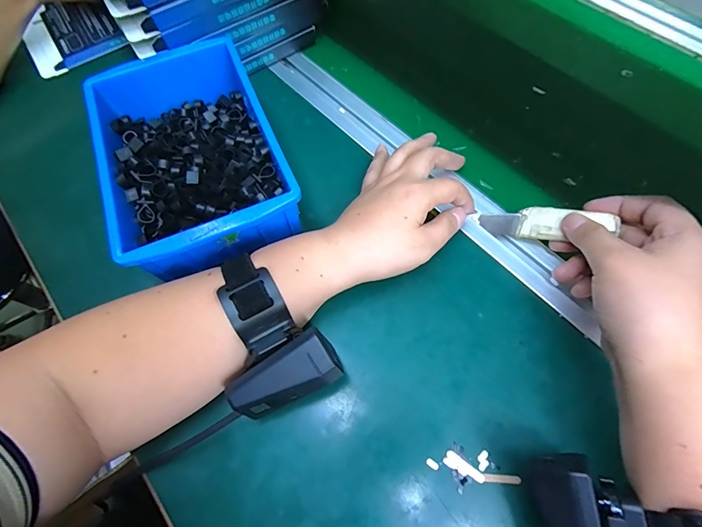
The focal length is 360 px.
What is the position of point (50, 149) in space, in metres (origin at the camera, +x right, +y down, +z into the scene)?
(-0.362, -0.137, 0.437)

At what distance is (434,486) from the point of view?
236 mm

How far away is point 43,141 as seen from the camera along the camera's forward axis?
1.461ft

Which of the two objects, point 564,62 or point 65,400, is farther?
point 564,62

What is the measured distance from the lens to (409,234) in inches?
10.05

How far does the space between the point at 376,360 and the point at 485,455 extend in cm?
9.4

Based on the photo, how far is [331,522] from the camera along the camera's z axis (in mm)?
230

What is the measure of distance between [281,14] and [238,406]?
1.265ft

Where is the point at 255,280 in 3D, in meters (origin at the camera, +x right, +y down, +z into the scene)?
(-0.062, 0.011, 0.236)

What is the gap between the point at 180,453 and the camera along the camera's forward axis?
24.9 cm

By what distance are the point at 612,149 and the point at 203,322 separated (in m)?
0.390

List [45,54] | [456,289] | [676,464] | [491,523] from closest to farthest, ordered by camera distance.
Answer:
1. [676,464]
2. [491,523]
3. [456,289]
4. [45,54]

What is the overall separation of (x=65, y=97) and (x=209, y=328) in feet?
1.395

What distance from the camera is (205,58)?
34.2cm

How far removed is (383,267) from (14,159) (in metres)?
0.458

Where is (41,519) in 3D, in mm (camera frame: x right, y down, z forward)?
(-165, 136, 193)

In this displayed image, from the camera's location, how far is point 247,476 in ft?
0.796

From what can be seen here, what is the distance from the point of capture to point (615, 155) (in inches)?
13.52

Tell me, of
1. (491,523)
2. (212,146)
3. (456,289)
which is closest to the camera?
(491,523)

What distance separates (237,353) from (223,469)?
0.082m

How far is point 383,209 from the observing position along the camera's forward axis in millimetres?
261

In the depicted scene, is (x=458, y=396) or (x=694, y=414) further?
(x=458, y=396)
